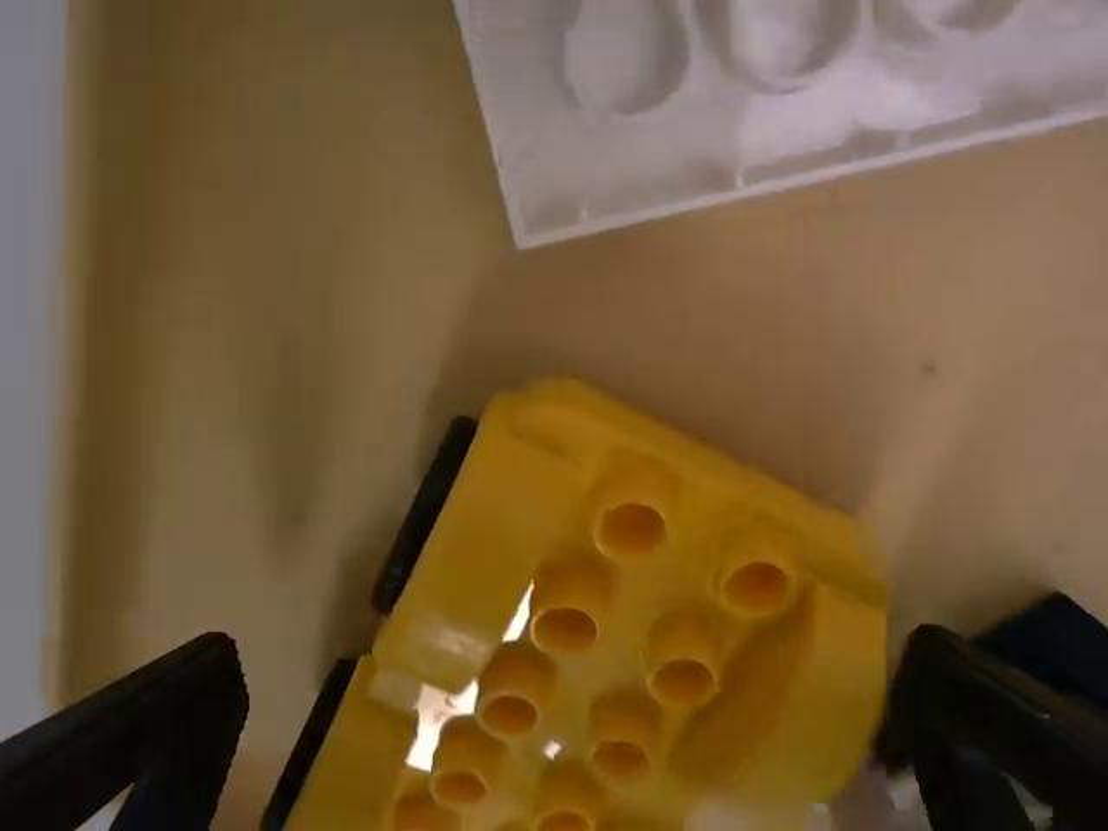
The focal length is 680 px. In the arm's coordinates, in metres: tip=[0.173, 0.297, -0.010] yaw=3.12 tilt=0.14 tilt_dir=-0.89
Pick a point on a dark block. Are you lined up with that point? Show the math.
Dark block: at (1051, 650)
Where the gripper would land: (572, 667)
Gap right in the image: about 0.072 m
Gap up in the image: about -0.003 m
Image right, in the arm's axes = (cos(yaw), sin(yaw)) = (cos(3.12), sin(3.12)) = (-1.000, 0.022)
Image up, in the arm's axes = (-sin(yaw), cos(yaw)) = (-0.022, -1.000)
Move = gap right * image right + gap up * image up = 0.072 * (-1.000, 0.022) + (-0.003) * (-0.022, -1.000) = (-0.072, 0.005) m
New position = tip + move = (0.173, 0.297) + (-0.072, 0.005) = (0.101, 0.302) m
Length of the move = sqrt((-0.072)^2 + 0.005^2) = 0.072 m
Lined up (within 0.02 m)? 0.072 >= 0.02, so no
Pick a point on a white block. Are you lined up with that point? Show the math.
White block: at (797, 89)
Where the gripper would land: (572, 667)
Gap right in the image: about 0.023 m
Gap up in the image: about 0.073 m
Image right, in the arm's axes = (cos(yaw), sin(yaw)) = (cos(3.12), sin(3.12)) = (-1.000, 0.022)
Image up, in the arm's axes = (-sin(yaw), cos(yaw)) = (-0.022, -1.000)
Move = gap right * image right + gap up * image up = 0.023 * (-1.000, 0.022) + 0.073 * (-0.022, -1.000) = (-0.025, -0.072) m
New position = tip + move = (0.173, 0.297) + (-0.025, -0.072) = (0.148, 0.225) m
Length of the move = sqrt((-0.025)^2 + (-0.072)^2) = 0.076 m
Lined up (within 0.02 m)? 0.076 >= 0.02, so no
